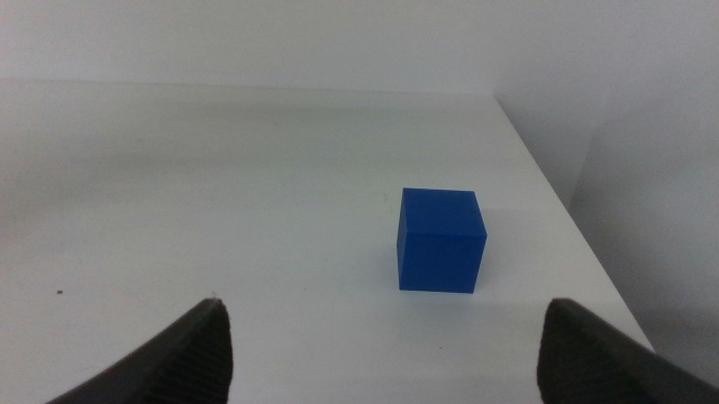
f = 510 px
lens-to-blue cube located at <442, 238> distance	30.6 centimeters
lateral correction for the blue cube located at <442, 238>	4.4 centimeters right
